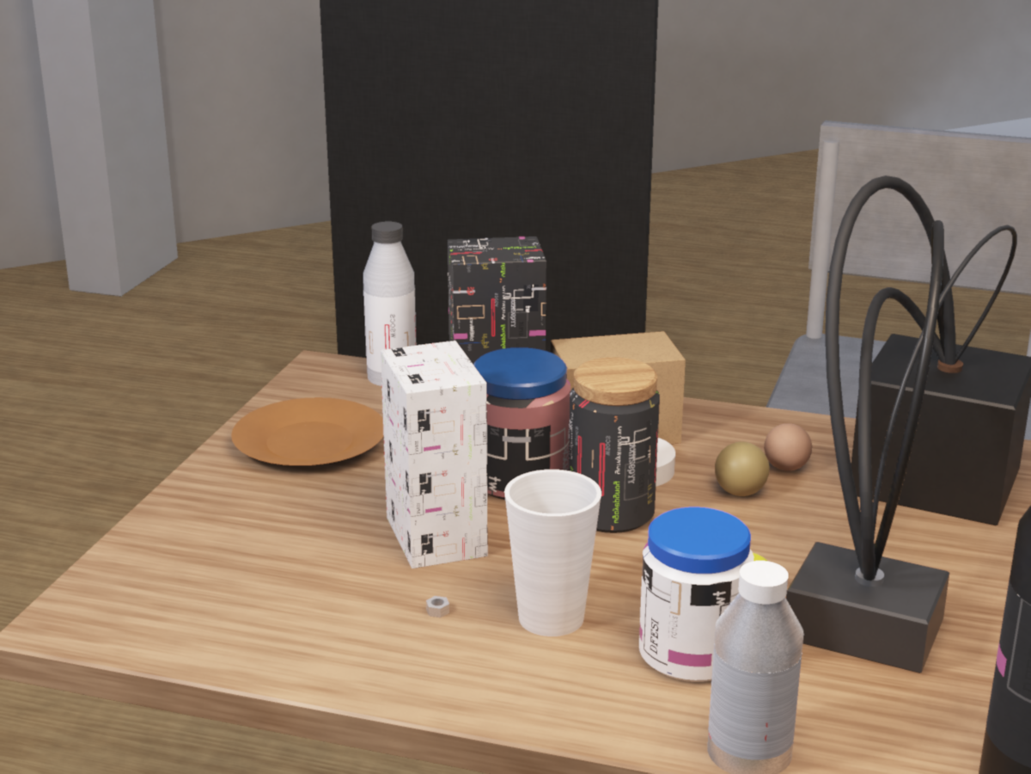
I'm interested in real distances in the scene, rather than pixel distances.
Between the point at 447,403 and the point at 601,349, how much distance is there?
0.277 m

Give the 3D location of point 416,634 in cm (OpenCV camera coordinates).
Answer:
(-7.4, 18.5, 114.2)

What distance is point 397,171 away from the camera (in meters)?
3.398

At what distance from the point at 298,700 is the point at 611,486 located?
327 millimetres

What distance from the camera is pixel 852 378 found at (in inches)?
101.68

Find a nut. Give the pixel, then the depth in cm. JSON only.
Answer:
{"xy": [437, 606], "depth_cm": 116.1}

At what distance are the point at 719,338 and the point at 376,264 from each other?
2.518 m

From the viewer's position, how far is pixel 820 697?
3.516ft

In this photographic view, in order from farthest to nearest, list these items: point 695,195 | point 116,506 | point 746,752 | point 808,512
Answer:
point 695,195 > point 116,506 > point 808,512 > point 746,752

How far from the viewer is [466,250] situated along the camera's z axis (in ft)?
4.588

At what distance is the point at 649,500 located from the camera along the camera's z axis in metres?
1.278

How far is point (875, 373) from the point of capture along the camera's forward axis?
1.304 m

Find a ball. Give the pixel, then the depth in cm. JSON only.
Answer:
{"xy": [788, 446], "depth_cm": 135.6}

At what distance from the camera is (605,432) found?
1235 mm

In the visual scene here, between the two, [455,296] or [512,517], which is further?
[455,296]

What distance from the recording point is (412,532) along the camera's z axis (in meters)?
1.213

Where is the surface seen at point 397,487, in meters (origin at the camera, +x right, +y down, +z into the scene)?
(-0.096, 0.081, 1.241)

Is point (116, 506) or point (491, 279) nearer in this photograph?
point (491, 279)

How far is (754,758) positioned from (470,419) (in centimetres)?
35.1
